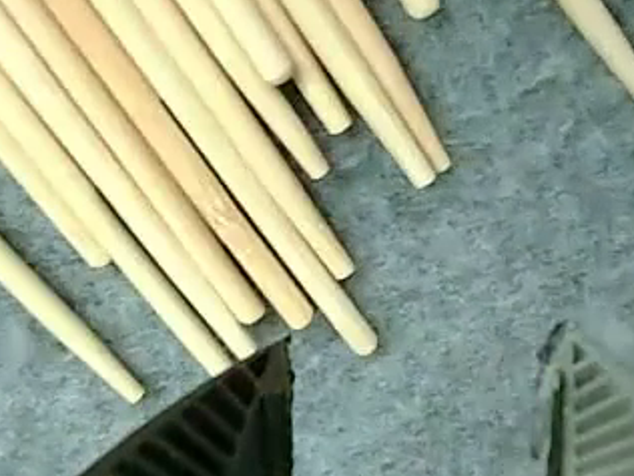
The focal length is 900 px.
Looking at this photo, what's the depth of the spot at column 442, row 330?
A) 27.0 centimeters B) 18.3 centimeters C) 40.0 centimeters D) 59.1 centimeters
B
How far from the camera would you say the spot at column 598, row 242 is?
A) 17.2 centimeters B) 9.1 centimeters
A
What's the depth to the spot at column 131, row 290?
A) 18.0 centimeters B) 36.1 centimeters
A
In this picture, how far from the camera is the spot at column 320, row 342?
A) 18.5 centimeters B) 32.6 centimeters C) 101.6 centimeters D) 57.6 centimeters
A
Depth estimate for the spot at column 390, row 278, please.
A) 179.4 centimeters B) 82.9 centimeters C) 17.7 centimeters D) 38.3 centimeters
C
